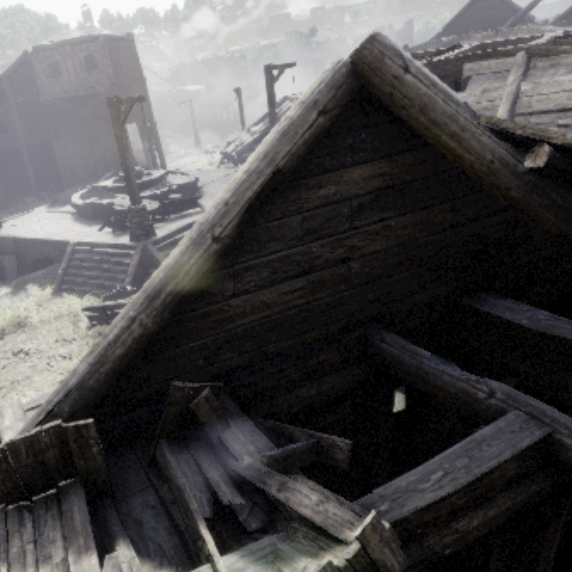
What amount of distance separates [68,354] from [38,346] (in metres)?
1.55

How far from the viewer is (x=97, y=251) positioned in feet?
64.6

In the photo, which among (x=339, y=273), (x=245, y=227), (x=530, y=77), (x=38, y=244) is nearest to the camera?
(x=245, y=227)

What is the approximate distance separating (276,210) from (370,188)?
3.94 ft

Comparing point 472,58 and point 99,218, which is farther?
point 99,218

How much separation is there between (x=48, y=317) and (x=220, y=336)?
45.1 feet

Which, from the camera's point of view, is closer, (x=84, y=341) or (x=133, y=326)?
(x=133, y=326)

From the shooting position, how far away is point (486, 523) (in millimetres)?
4767

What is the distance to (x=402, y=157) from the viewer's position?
665cm

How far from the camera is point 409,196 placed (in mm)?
6851

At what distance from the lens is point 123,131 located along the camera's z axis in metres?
18.5

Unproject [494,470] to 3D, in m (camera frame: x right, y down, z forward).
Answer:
(1.67, 1.53, 4.61)

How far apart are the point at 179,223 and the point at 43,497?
17317 mm

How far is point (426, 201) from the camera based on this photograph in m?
7.00

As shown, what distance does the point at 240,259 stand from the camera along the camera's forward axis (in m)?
5.92

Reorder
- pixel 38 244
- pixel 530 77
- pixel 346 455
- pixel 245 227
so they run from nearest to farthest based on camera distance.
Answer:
pixel 346 455 < pixel 245 227 < pixel 530 77 < pixel 38 244

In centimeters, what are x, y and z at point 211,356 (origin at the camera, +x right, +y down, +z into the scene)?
(-85, 81, 605)

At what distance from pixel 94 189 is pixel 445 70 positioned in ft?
57.2

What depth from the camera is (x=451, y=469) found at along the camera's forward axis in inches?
182

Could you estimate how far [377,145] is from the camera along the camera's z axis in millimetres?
6425

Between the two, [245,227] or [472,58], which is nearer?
[245,227]

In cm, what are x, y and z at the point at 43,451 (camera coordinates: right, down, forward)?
(-213, 146, 441)

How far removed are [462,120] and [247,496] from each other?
3951 millimetres
